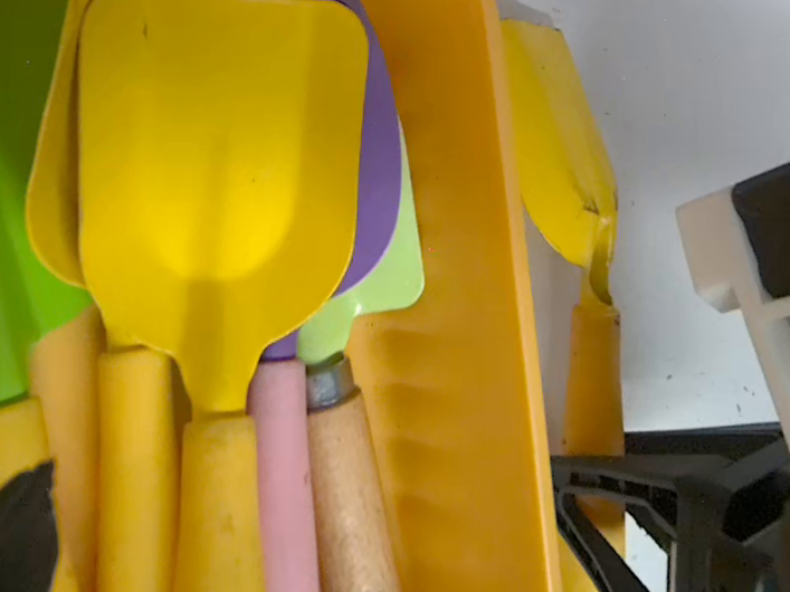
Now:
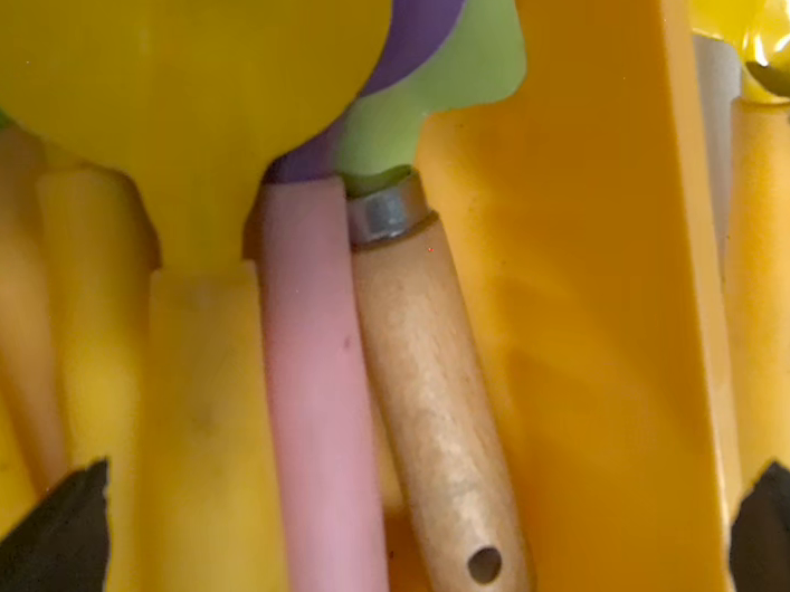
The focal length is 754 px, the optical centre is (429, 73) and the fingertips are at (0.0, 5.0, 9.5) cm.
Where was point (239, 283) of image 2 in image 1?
[248, 429]
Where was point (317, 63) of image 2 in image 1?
[300, 279]
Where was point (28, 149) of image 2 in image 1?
[96, 338]
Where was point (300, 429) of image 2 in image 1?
[274, 540]
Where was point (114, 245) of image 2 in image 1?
[159, 405]
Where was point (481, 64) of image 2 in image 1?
[394, 281]
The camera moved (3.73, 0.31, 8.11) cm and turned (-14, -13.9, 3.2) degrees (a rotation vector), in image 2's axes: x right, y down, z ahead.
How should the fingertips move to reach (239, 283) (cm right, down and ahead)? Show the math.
Match in image 1: (248, 429)
Lens distortion: small
With the camera's turn undone = (248, 429) rotated by (14, 13.9, -3.2) degrees = (455, 221)
Parallax in x = 455 - 239 = 216 px
Pixels from centre = 455 - 429 = 26 px
Depth = (focal length × move right - pixels from centre × move ahead) / parallax = (754 × 3.73 - 26 × 8.11) / 216 = (2812.42 - 210.86) / 216 = 2601.56 / 216 = 12.0 cm
Right of the camera ≈ -3.0 cm
Down from the camera ≈ 3.1 cm
Offset = (right, down, depth) - fingertips = (-3.0, 3.1, 12.0) - (0.0, 5.0, 9.5) = (-3.0, -1.9, 2.5) cm
Between the fingers? no
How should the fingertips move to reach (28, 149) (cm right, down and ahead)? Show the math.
Match in image 1: (96, 338)
Lens distortion: small
With the camera's turn undone = (96, 338) rotated by (14, 13.9, -3.2) degrees = (317, 143)
Parallax in x = 317 - 28 = 289 px
Pixels from centre = 317 - 429 = -112 px
Depth = (focal length × move right - pixels from centre × move ahead) / parallax = (754 × 3.73 - (-112) × 8.11) / 289 = (2812.42 - (-908.32)) / 289 = 3720.74 / 289 = 12.9 cm
Right of the camera = (x - centre x) × depth / focal length = (28 - 429) × 12.9 / 754 = -6.9 cm
Down from the camera = (y - centre y) × depth / focal length = (149 - 73) × 12.9 / 754 = 1.3 cm
Offset = (right, down, depth) - fingertips = (-6.9, 1.3, 12.9) - (0.0, 5.0, 9.5) = (-6.9, -3.7, 3.4) cm
Between the fingers? no
